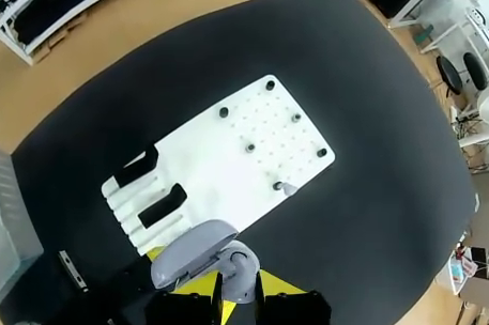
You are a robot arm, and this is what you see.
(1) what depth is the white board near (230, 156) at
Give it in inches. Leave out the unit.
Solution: 11
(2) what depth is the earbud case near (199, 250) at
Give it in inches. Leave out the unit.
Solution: 4
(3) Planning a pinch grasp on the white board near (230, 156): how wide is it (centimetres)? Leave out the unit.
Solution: 16
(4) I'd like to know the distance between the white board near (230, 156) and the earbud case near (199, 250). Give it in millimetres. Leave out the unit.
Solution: 208
